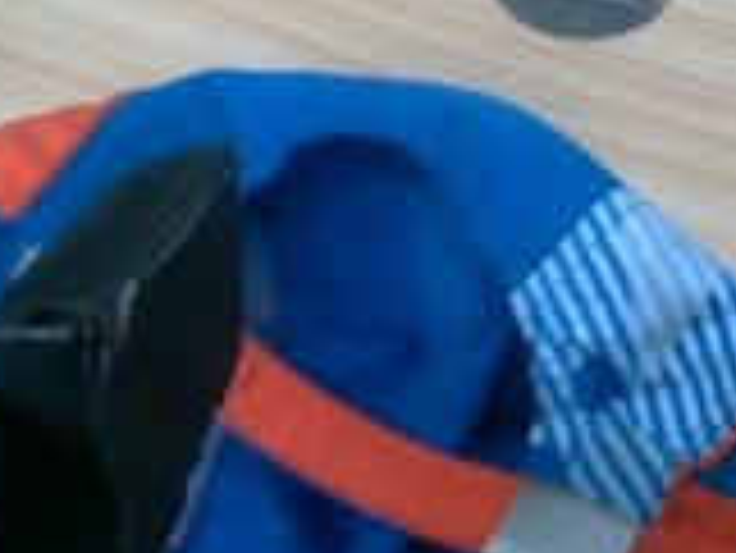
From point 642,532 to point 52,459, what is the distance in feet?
0.335

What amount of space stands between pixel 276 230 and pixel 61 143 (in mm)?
45

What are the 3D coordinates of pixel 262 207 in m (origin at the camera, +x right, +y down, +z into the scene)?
(-0.020, -0.014, 0.196)

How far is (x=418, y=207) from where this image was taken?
195 millimetres

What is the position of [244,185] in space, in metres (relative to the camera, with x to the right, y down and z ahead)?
(-0.022, -0.017, 0.184)

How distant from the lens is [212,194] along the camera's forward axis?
0.090 metres

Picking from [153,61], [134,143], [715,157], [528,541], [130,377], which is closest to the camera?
[130,377]

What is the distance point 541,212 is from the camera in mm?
173

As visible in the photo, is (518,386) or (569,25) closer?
(518,386)

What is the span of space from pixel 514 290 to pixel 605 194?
24mm

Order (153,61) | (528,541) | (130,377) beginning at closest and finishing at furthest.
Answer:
(130,377)
(528,541)
(153,61)

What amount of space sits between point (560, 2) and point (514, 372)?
119mm

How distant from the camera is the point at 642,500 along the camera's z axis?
156 millimetres

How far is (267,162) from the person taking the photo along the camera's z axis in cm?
18.6

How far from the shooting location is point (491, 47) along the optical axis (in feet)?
0.822

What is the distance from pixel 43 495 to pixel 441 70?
191 millimetres

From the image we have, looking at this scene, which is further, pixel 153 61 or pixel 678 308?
pixel 153 61

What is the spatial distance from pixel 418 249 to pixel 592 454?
55 millimetres

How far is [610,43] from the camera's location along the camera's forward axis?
247 millimetres

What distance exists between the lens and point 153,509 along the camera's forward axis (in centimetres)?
8.0

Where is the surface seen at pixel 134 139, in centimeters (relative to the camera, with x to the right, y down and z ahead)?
(-4.1, -2.5, 18.1)

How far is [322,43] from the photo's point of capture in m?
0.256

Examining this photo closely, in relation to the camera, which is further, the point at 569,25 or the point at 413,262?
the point at 569,25
